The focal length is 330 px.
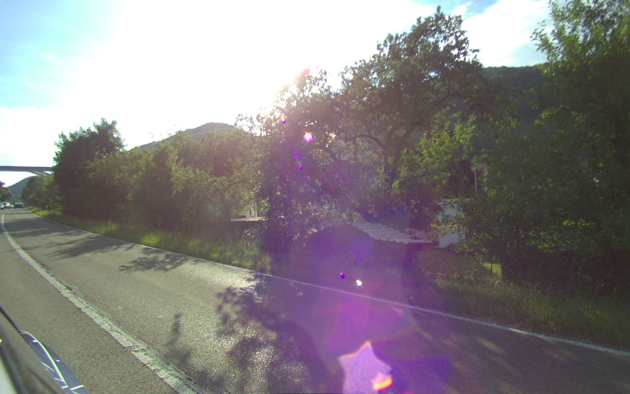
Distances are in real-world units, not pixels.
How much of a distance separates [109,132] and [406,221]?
3076 centimetres

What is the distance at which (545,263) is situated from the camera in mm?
6974

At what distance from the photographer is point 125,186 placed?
24.7 metres

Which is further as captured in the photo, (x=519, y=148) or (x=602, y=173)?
(x=519, y=148)

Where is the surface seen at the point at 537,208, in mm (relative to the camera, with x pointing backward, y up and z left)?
(-5305, -200, -3686)

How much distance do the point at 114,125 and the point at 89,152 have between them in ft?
13.9

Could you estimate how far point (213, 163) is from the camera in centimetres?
2185

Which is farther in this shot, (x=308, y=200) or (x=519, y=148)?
(x=308, y=200)

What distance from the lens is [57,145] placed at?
27848 millimetres

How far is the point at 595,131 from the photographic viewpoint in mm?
4978

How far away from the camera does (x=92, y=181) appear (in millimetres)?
27632

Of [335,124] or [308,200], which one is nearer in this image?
[335,124]

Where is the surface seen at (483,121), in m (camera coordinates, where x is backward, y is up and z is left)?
(-8.48, 1.86, -4.48)

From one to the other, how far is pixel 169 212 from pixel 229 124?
283 inches

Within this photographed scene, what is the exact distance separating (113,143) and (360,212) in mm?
29179

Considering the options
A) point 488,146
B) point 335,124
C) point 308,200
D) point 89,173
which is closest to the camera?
point 488,146

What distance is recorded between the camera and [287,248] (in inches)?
377

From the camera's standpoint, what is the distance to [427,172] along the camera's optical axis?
11408 millimetres

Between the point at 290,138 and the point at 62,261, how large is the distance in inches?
257

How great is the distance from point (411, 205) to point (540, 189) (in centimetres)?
590

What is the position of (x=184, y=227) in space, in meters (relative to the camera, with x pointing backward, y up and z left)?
(-16.55, -1.54, 6.35)

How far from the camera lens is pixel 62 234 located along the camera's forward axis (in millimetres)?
15493

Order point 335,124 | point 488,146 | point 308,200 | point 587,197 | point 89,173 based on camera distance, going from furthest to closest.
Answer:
point 89,173 > point 308,200 > point 335,124 > point 488,146 > point 587,197
